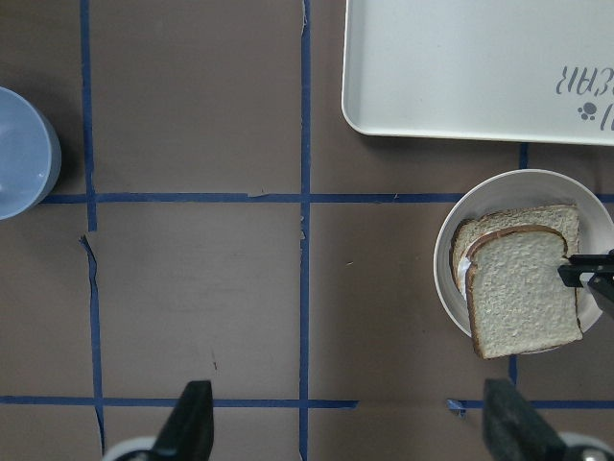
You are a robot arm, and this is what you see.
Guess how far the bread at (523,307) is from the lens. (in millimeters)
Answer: 461 mm
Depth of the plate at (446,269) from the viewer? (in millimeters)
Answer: 498 mm
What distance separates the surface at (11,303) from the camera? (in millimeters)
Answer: 512 mm
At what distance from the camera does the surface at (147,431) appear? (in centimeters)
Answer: 52.4 cm
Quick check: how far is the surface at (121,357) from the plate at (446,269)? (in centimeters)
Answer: 38.8 cm
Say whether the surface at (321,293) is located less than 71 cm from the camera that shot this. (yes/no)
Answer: yes
